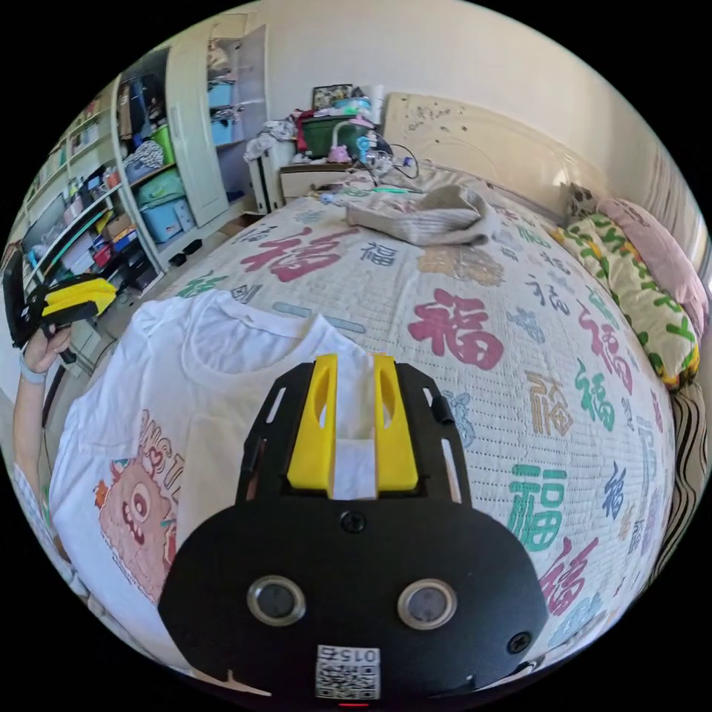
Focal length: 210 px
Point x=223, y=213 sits 158.6 centimeters from the camera.
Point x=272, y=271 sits 33.5 centimeters from the camera.
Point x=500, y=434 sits 18.0 centimeters from the camera.
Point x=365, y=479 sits 16.9 centimeters from the camera.
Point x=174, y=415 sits 18.9 centimeters from the camera.
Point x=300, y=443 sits 6.9 centimeters from the camera.
